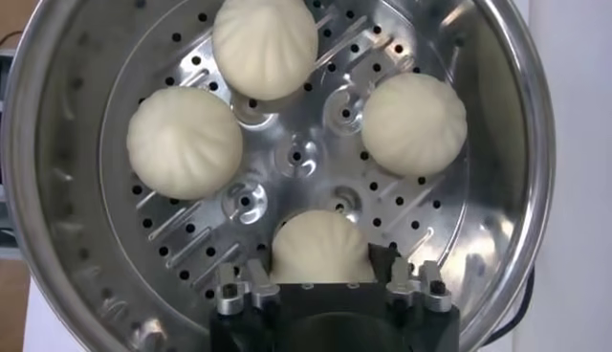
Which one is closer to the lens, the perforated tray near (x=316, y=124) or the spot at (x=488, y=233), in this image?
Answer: the spot at (x=488, y=233)
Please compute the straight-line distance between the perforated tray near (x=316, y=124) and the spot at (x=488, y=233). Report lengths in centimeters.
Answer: 14.2 centimeters
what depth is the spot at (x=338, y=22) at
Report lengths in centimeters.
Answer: 24.6 centimeters
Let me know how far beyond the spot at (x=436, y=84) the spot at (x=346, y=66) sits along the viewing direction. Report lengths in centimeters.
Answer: 3.6 centimeters
